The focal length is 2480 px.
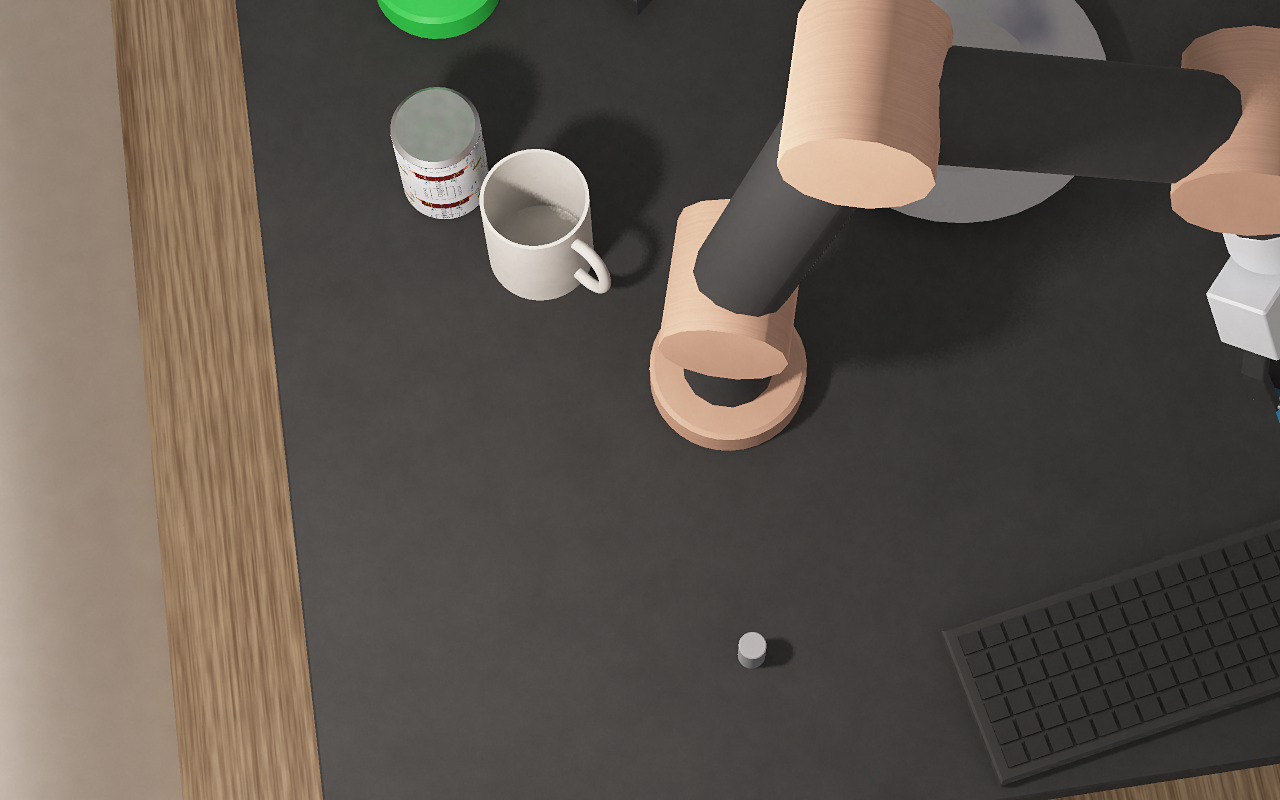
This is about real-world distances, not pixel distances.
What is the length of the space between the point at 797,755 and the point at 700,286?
0.394 m

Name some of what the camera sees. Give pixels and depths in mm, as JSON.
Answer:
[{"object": "mug", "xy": [538, 216], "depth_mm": 2116}]

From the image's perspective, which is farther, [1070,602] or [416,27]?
[416,27]

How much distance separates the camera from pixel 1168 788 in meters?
2.809

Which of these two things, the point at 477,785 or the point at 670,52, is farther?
the point at 670,52

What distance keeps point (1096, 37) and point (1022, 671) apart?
56.5 cm

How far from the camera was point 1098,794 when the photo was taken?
280.8cm

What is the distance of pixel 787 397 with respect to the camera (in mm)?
2025

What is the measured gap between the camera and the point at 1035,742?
194.4cm

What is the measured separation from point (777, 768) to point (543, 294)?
17.38 inches

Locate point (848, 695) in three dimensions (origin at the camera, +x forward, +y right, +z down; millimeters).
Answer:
(1976, 166, 235)

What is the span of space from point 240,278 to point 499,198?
3.403ft

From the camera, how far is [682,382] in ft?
6.662

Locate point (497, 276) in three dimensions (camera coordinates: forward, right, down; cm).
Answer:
(209.4, -12.0, -10.4)

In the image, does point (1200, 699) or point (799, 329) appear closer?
point (1200, 699)

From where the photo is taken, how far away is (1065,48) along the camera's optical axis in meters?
2.152

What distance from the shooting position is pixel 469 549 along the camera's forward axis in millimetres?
2022

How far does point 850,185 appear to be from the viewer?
61.18 inches
